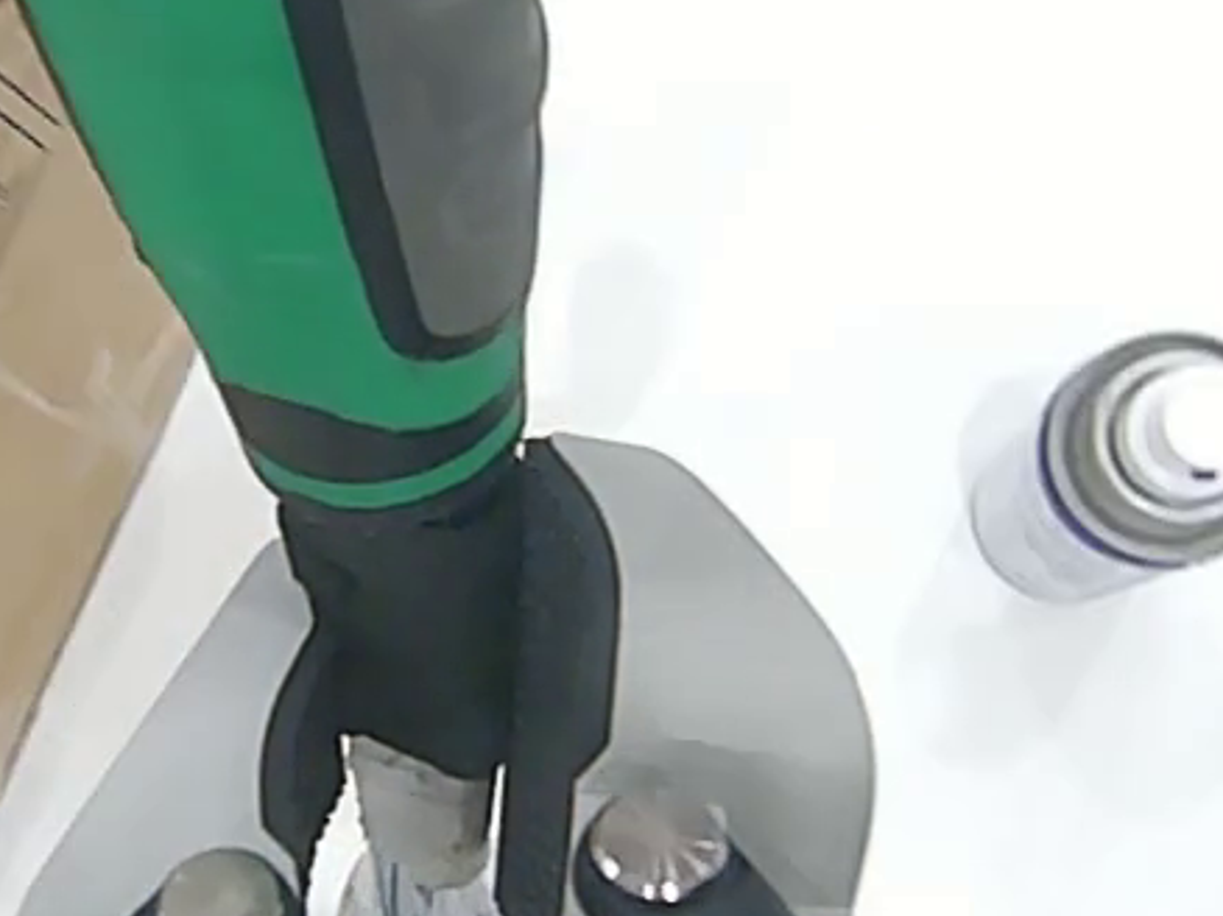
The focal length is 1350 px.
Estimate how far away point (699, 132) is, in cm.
37.2
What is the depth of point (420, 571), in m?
0.101
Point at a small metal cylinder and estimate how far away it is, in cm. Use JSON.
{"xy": [1160, 448], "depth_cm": 23.6}
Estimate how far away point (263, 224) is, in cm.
7.1
